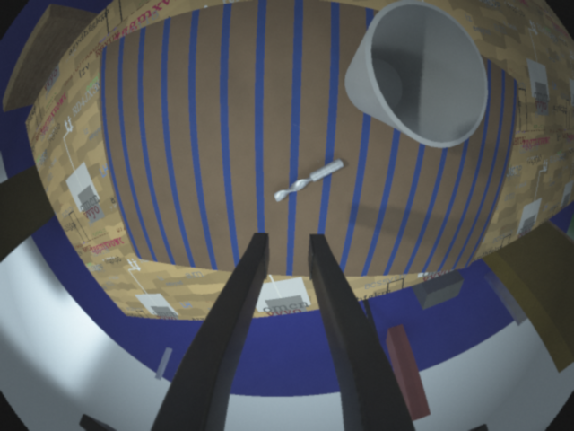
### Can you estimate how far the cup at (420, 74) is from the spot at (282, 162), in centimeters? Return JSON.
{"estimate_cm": 15.2}

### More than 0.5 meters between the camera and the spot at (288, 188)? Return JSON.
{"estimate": false}

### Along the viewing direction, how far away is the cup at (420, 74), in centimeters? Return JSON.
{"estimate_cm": 12.0}

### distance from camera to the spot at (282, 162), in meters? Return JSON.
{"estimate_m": 0.197}

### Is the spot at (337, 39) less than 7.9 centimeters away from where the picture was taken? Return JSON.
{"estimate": false}

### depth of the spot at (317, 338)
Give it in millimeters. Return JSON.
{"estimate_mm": 1820}

